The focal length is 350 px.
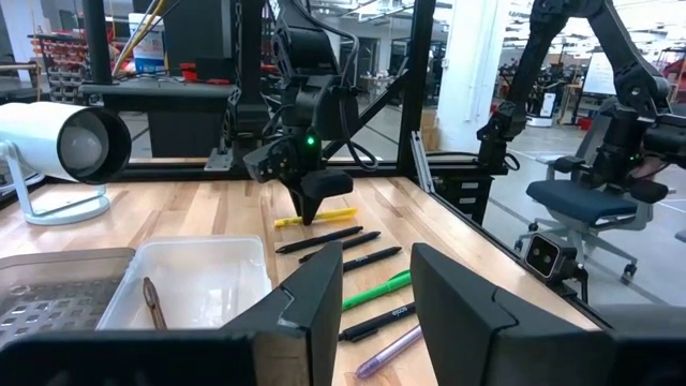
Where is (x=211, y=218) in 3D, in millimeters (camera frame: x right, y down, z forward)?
(-215, 36, 555)

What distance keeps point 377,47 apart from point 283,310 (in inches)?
172.09

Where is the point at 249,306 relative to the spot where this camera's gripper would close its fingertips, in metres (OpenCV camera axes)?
(-0.107, 0.091, 0.235)

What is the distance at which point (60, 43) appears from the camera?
11.986 feet

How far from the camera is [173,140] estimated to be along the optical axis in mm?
1342

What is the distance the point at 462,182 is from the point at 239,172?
52.7cm

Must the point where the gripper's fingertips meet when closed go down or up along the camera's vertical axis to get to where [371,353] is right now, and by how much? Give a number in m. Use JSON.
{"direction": "down", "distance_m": 0.128}

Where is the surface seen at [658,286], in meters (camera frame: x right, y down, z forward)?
(1.851, 0.538, 2.035)

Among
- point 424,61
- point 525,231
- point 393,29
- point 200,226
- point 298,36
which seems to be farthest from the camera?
point 393,29

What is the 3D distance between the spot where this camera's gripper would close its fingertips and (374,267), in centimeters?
35.9

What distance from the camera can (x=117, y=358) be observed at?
3.6cm

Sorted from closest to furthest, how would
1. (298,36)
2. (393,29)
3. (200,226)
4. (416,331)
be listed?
(416,331) < (298,36) < (200,226) < (393,29)

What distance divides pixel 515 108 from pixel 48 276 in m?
0.851

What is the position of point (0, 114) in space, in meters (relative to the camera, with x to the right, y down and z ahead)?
(-0.441, -0.104, 0.439)

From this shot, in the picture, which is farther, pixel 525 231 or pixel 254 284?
pixel 525 231

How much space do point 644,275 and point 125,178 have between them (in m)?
2.765

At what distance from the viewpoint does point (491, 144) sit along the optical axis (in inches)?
33.54

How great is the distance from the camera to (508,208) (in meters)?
2.884

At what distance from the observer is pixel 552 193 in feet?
7.079

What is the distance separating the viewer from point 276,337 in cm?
4.0

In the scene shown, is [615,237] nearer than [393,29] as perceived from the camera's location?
Yes

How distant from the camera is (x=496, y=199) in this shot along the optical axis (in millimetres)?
3046

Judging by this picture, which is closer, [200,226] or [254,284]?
[254,284]

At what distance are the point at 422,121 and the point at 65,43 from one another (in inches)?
155.83

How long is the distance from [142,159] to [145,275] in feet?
1.492

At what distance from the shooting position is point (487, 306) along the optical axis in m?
0.066

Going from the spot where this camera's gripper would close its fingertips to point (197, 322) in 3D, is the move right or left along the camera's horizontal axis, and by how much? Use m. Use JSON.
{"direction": "left", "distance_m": 0.154}
